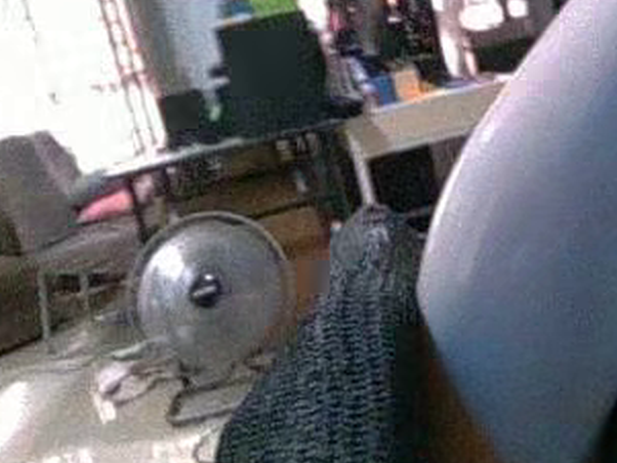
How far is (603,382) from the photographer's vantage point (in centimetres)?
6.8

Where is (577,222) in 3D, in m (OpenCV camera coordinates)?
(0.022, -0.001, 0.065)

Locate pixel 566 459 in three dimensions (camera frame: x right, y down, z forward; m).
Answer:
(0.023, 0.020, 0.072)

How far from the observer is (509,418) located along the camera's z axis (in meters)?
0.07

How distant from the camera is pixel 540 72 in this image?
70 mm

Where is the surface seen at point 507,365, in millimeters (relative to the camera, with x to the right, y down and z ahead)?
(17, 12, 71)

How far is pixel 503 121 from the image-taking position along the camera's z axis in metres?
0.07

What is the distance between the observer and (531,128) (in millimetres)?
68

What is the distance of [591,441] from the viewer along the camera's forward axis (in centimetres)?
7.1

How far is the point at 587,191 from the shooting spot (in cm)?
6.5

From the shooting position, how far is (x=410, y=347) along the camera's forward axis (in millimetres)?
74

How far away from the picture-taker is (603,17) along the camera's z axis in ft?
0.21
